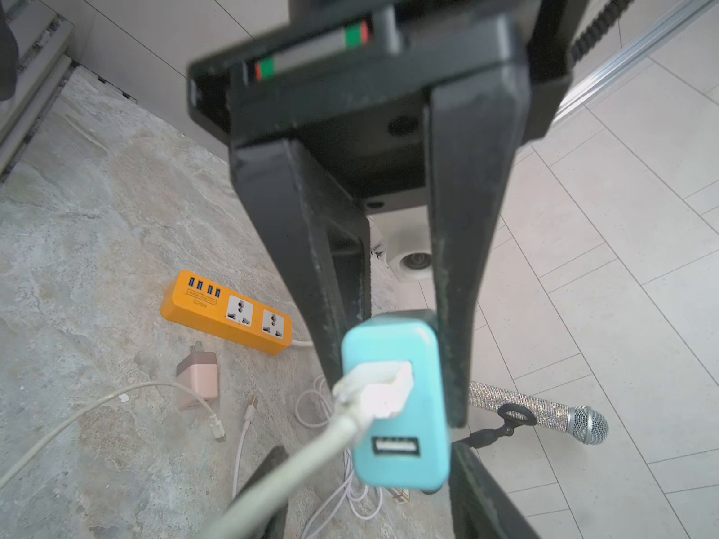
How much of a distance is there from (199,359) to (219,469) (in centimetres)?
10.9

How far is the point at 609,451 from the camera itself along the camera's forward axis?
1.513 ft

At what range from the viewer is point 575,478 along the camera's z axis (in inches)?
18.73

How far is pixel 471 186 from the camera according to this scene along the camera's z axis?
0.064m

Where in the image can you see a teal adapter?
(426, 402)

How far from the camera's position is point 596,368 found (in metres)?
0.507

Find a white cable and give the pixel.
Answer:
(304,457)

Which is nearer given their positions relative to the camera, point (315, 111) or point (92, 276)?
point (315, 111)

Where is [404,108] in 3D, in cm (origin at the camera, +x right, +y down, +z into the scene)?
(1.0, -3.2, 6.7)

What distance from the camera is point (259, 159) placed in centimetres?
7.5

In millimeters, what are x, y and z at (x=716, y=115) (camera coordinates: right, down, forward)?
(621, -250, 522)

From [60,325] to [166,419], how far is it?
0.406 feet

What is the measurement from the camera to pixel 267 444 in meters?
0.360

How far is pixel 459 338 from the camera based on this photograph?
72mm

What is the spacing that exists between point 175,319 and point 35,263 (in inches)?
4.93

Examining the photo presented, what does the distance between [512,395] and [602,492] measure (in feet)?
0.654

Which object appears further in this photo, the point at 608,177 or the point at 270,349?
the point at 608,177

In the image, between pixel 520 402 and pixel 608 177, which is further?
pixel 608 177

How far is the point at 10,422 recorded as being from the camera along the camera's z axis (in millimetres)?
228
